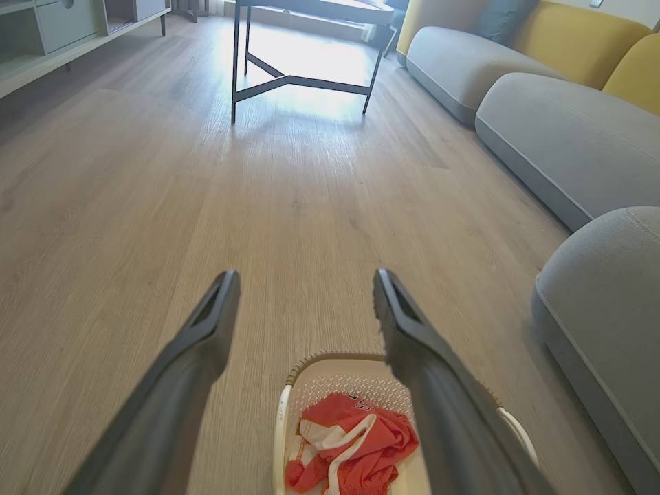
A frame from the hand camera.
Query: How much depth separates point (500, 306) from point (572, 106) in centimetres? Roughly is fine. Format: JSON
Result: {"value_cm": 33}
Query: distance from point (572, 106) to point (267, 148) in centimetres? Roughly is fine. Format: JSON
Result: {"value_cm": 109}
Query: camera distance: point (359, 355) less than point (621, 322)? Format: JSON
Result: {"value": true}
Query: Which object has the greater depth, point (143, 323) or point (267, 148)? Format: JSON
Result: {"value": "point (267, 148)"}
